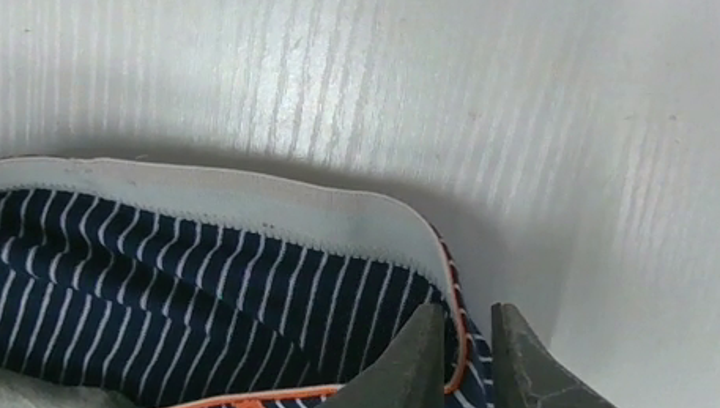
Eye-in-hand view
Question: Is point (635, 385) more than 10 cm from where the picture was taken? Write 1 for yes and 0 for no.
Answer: 1

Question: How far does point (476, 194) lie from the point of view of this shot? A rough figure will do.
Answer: Approximately 19 cm.

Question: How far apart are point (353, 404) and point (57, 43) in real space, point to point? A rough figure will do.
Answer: Approximately 16 cm.

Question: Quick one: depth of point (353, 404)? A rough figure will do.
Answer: Approximately 9 cm.

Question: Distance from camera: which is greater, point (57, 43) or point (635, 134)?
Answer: Point (57, 43).

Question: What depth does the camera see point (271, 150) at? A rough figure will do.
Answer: Approximately 20 cm.

